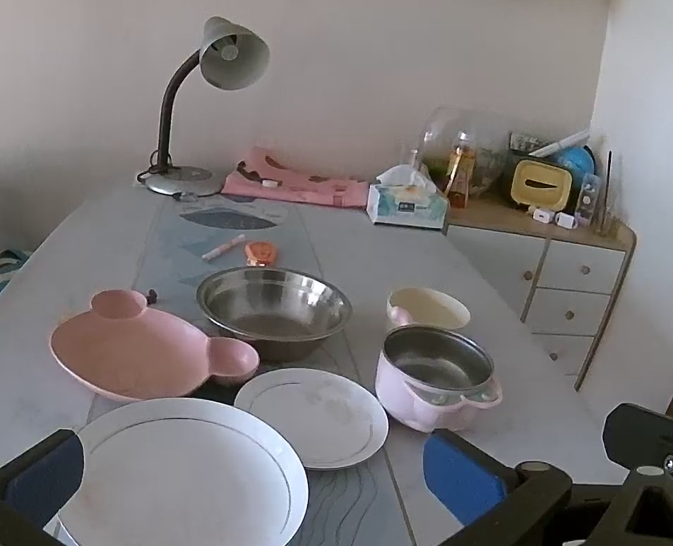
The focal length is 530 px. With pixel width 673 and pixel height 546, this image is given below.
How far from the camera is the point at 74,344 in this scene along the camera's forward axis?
0.538 meters

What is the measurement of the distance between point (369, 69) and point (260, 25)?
0.315 meters

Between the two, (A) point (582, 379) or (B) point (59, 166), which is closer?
(B) point (59, 166)

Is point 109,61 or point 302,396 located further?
point 109,61

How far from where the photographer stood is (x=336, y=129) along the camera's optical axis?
141.9 centimetres

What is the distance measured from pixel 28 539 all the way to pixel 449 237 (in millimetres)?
1202

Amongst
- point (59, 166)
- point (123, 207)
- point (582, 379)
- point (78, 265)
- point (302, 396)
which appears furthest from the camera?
point (582, 379)

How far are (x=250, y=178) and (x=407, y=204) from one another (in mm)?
401

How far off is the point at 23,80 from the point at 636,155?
1720 mm

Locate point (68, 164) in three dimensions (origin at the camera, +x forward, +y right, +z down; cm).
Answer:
(130.9, -72.9, -31.5)

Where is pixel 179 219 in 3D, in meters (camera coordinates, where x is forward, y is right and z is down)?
(1.009, -0.308, -0.109)

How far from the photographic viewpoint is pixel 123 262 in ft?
2.590

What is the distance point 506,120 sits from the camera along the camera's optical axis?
1.489 meters

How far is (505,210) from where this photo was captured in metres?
1.376

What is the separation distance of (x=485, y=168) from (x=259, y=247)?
80.6cm

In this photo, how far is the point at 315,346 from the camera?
24.54 inches

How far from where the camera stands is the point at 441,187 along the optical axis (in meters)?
1.332

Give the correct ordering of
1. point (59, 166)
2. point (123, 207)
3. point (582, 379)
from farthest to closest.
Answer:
point (582, 379) → point (59, 166) → point (123, 207)

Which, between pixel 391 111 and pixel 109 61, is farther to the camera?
pixel 391 111

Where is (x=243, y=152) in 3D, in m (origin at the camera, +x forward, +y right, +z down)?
(1.400, -0.245, -0.332)

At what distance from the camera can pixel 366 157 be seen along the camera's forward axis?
1.465 metres

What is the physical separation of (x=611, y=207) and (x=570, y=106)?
1.119 feet

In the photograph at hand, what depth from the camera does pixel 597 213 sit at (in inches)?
55.13
